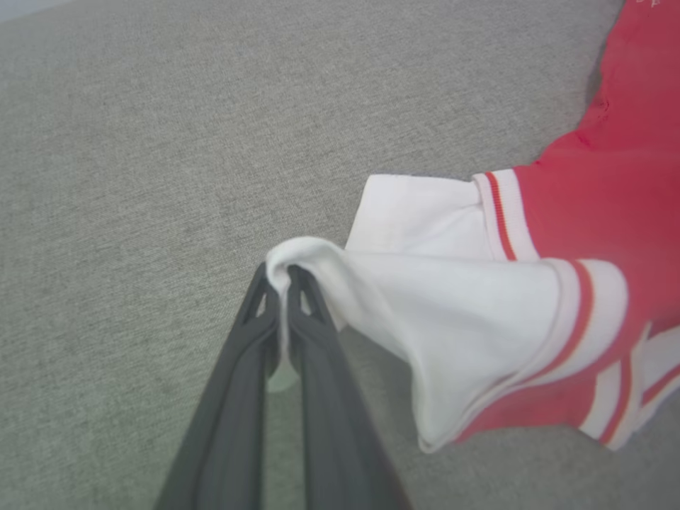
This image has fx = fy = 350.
In terms of distance from the camera, does the point at (26, 295) exceed the point at (114, 486)? (Y/N)
Y
Give me the depth of the point at (148, 292).
0.139 m
Of the point at (227, 209) and the point at (171, 336), which is a longer way from the camera?
The point at (227, 209)
Need depth of the point at (347, 115) from the camera.
0.185 m
distance the point at (84, 465) and the point at (148, 292)
0.066 m
Say the depth of the point at (84, 465).
0.114 m
How far would I have to move to get from the point at (227, 209) to the point at (114, 486) in a straight line?
0.115 m
